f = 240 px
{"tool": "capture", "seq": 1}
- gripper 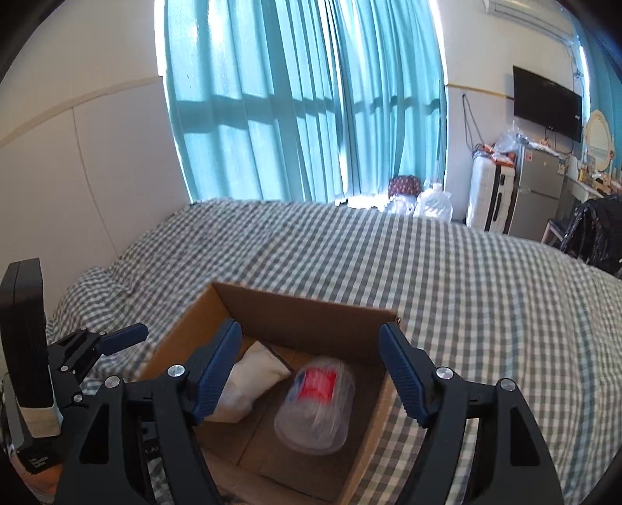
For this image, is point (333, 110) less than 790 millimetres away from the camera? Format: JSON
{"estimate": false}
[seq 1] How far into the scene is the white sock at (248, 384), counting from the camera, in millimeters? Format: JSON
{"estimate_mm": 232}
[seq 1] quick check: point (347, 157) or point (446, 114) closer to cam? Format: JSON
{"estimate": "point (446, 114)"}
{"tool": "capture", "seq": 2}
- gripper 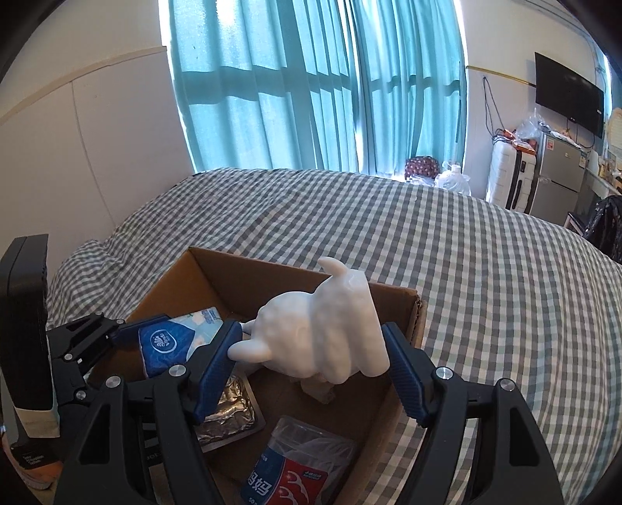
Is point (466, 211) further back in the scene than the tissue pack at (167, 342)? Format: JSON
{"estimate": true}
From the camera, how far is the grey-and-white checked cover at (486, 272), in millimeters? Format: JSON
{"estimate_mm": 246}
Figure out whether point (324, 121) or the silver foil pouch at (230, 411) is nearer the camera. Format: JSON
{"estimate": "silver foil pouch at (230, 411)"}
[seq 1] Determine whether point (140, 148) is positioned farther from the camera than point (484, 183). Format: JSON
{"estimate": false}
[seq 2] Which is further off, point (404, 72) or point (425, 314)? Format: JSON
{"estimate": "point (404, 72)"}
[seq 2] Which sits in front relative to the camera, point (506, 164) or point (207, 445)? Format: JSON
{"estimate": "point (207, 445)"}
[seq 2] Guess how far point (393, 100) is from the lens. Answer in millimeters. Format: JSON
{"estimate_mm": 1584}
